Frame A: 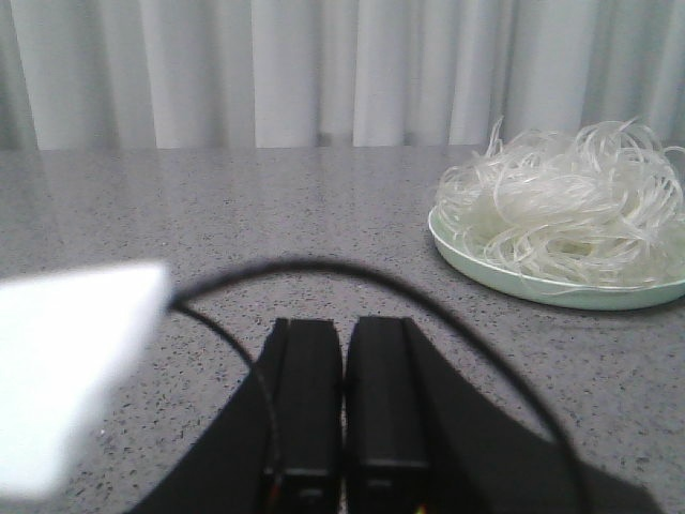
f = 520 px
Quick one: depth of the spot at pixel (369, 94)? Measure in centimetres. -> 68.2
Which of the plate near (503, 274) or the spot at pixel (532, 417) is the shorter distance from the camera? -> spot at pixel (532, 417)
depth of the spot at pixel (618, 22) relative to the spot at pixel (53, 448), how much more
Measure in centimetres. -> 54.1
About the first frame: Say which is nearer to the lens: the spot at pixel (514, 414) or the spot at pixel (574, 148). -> spot at pixel (514, 414)
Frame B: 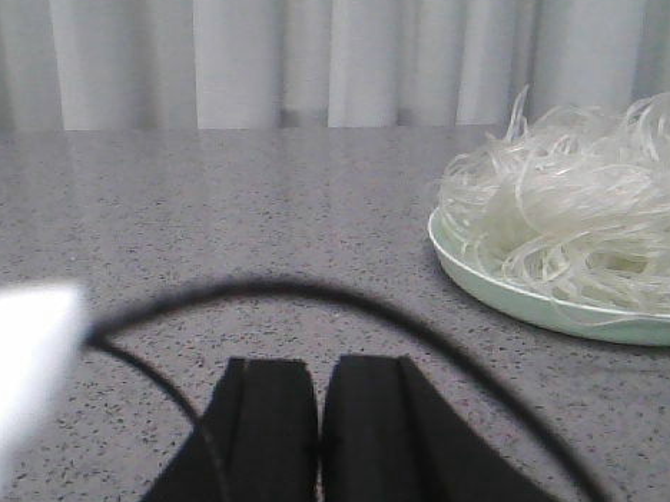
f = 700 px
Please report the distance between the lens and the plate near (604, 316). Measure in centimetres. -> 29.9
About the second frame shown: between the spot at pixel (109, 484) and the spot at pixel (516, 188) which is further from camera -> spot at pixel (516, 188)
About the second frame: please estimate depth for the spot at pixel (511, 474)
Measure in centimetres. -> 8.1
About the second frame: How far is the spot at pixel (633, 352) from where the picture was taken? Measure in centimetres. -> 30.3
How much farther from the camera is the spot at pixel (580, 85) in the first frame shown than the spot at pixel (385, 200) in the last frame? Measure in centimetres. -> 19.1
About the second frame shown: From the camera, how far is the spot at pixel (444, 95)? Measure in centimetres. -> 72.8
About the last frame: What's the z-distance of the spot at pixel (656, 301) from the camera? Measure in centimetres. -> 29.9
